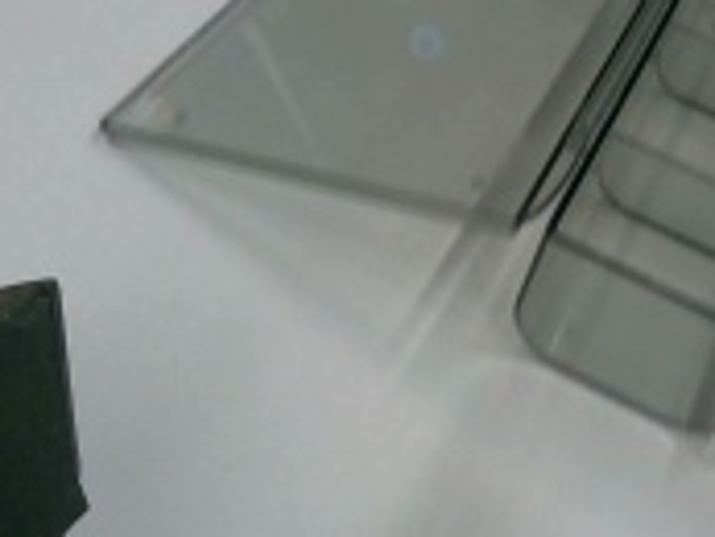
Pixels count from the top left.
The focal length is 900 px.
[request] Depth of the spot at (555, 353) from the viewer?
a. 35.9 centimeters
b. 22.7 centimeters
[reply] b
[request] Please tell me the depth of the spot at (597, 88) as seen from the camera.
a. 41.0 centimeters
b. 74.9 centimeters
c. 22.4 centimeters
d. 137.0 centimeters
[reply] c
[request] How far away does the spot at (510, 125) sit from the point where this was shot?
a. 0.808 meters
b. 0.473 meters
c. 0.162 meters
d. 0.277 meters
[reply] d
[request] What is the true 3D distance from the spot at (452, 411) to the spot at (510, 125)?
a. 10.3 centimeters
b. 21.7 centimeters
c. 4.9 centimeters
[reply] a
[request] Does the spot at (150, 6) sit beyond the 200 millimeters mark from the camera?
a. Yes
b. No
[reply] a
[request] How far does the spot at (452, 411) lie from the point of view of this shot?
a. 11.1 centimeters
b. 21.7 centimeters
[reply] b
